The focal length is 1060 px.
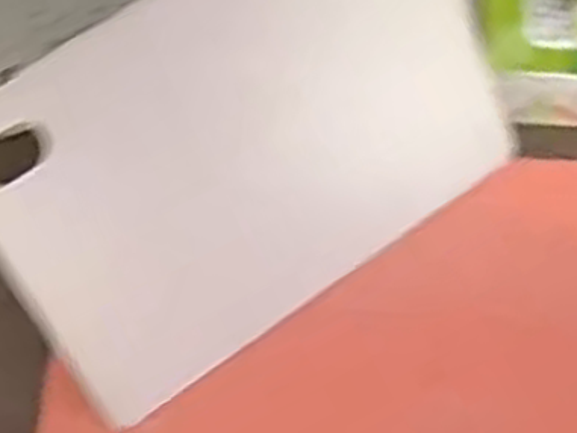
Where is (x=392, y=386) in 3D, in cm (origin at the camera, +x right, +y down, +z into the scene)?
(5.5, 9.0, 57.6)

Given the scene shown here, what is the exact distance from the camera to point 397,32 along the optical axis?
541 mm

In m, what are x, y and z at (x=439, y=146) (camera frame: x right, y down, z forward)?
(0.080, -0.038, 0.567)

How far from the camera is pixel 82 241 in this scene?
19.55 inches

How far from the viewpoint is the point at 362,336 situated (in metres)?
0.580

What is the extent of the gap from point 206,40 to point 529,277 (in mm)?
210

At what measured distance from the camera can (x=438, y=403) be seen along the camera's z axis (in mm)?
570

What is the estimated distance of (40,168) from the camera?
0.475 m

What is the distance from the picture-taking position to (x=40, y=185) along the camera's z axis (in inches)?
18.75

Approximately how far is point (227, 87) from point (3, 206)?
121 millimetres

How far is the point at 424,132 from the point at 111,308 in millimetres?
187

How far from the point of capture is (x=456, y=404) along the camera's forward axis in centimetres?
56.8

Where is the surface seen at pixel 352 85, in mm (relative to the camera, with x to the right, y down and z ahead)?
(32, -67, 539)

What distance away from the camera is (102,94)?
0.479 meters

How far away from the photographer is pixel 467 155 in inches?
22.74

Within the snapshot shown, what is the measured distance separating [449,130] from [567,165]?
69 millimetres
